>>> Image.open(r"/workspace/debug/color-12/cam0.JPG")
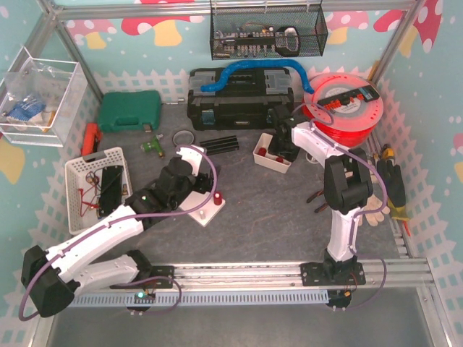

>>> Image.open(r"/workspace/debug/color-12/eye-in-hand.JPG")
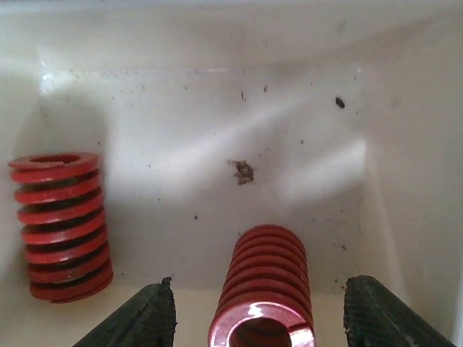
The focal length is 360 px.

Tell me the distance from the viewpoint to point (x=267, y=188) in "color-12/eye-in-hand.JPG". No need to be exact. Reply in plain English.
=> I'd estimate 143 mm.
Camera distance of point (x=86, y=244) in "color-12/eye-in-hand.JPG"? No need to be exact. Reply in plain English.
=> Roughly 136 mm from the viewpoint.
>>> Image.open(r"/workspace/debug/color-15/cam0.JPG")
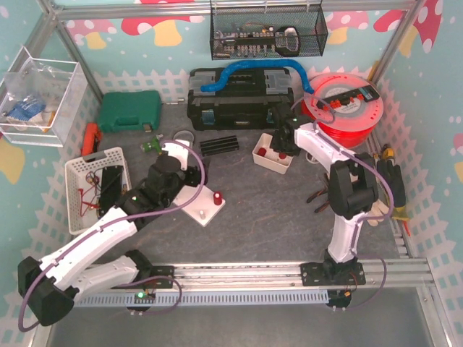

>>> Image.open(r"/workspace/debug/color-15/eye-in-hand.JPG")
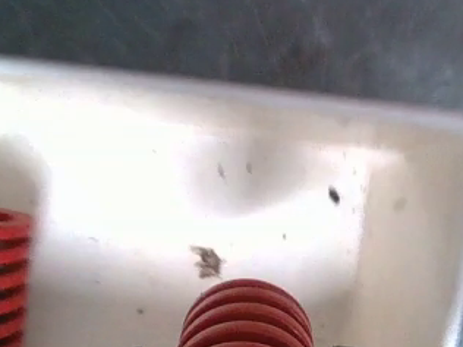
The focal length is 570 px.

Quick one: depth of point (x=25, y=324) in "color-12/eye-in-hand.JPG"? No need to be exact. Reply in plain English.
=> The camera is 135 mm from point (x=25, y=324) in "color-12/eye-in-hand.JPG".
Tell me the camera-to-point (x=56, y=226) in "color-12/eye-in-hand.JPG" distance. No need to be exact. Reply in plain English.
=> That's 132 mm.
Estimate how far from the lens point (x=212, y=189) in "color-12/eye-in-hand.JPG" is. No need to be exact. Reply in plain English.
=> Roughly 146 mm.
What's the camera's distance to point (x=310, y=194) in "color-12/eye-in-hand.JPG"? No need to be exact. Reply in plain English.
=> Maybe 142 mm.
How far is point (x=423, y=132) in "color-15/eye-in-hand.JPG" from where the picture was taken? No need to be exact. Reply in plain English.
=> Maybe 179 mm.
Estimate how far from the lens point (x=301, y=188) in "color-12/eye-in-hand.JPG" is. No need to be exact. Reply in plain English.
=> 142 mm.
